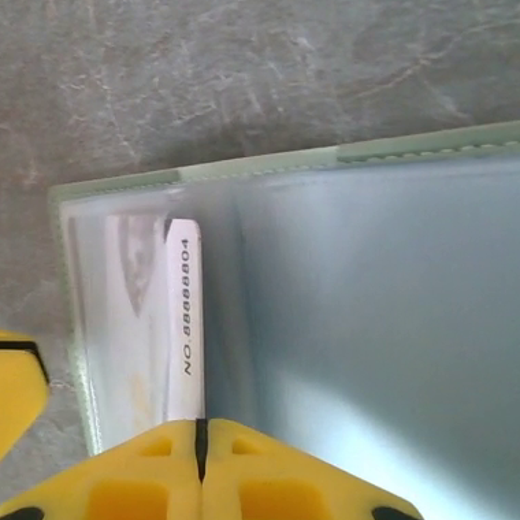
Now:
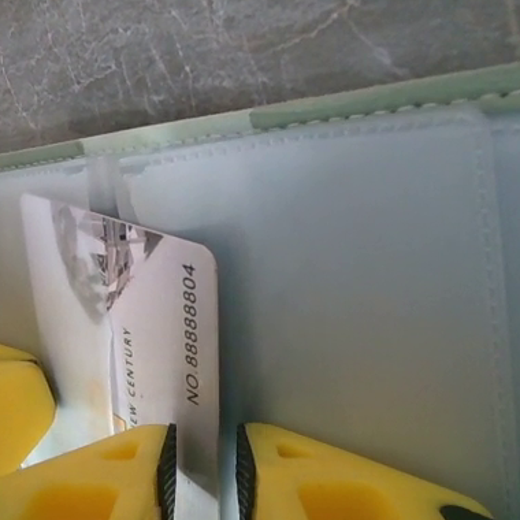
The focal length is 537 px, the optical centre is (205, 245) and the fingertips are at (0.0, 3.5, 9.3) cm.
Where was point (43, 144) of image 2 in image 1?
[142, 171]
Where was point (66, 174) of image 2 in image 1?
[164, 198]
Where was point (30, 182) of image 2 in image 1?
[130, 204]
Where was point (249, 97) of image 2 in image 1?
[333, 133]
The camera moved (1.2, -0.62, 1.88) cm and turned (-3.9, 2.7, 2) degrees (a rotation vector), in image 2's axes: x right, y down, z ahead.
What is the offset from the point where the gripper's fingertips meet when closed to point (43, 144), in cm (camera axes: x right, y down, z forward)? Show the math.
Match in image 1: (142, 171)
Lens distortion: small
With the camera's turn undone = (142, 171) rotated by (3.9, -2.7, -2) degrees = (112, 135)
Disparity in x = 112 - 43 = 69 px
Pixels from centre = 112 - 205 = -93 px
Depth = (focal length * move right - pixels from centre * move ahead) / disparity = (537 * 1.2 - (-93) * 1.88) / 69 = (644.4 - (-174.84)) / 69 = 819.24 / 69 = 11.9 cm
Right of the camera = (x - centre x) * depth / focal length = (43 - 205) * 11.9 / 537 = -3.6 cm
Down from the camera = (y - centre y) * depth / focal length = (144 - 245) * 11.9 / 537 = -2.2 cm
Offset = (right, down, depth) - fingertips = (-3.6, -2.2, 11.9) - (0.0, 3.5, 9.3) = (-3.6, -5.7, 2.6) cm
Would the fingertips close on that exact spot? no
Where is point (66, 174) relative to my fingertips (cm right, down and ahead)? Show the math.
Match in image 1: (164, 198)
Lens distortion: small
With the camera's turn undone = (164, 198) rotated by (3.9, -2.7, -2) degrees = (136, 163)
Disparity in x = 136 - 66 = 70 px
Pixels from centre = 136 - 205 = -69 px
Depth = (focal length * move right - pixels from centre * move ahead) / disparity = (537 * 1.2 - (-69) * 1.88) / 70 = (644.4 - (-129.72)) / 70 = 774.12 / 70 = 11.1 cm
Right of the camera = (x - centre x) * depth / focal length = (66 - 205) * 11.1 / 537 = -2.9 cm
Down from the camera = (y - centre y) * depth / focal length = (174 - 245) * 11.1 / 537 = -1.5 cm
Offset = (right, down, depth) - fingertips = (-2.9, -1.5, 11.1) - (0.0, 3.5, 9.3) = (-2.9, -5.0, 1.8) cm
Would the fingertips close on that exact spot? no
